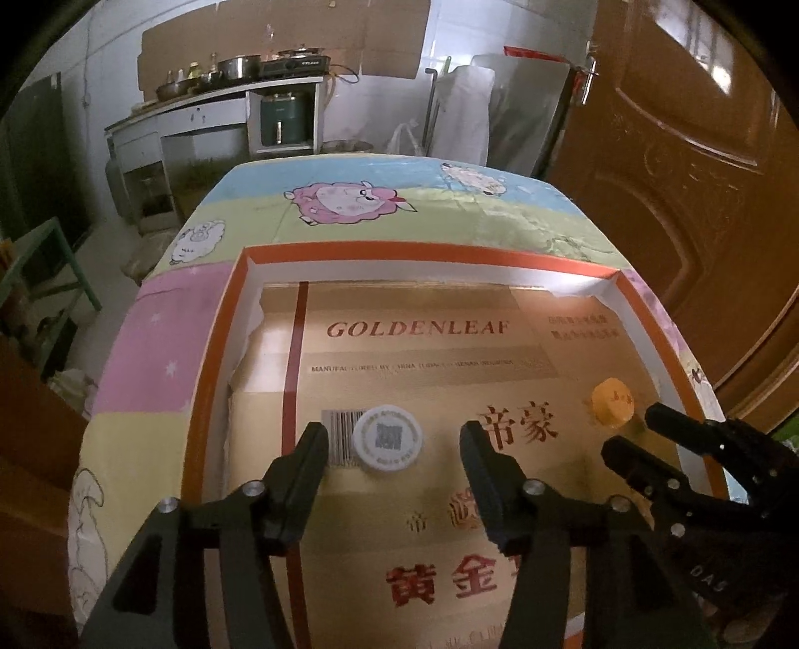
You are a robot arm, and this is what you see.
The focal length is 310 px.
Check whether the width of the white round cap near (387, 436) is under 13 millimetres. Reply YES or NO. NO
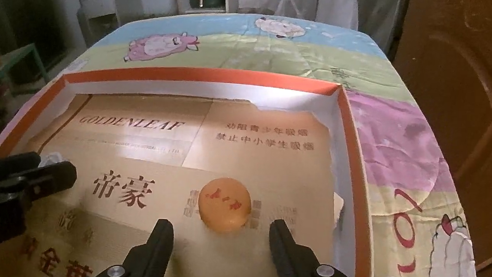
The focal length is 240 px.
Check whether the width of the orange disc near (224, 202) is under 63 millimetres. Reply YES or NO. YES
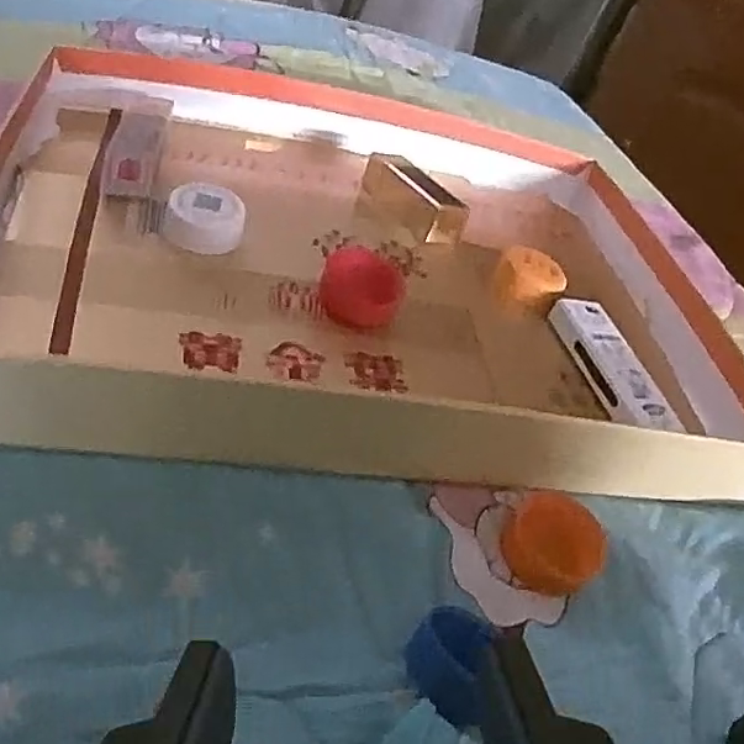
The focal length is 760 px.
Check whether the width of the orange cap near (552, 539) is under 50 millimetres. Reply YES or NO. YES
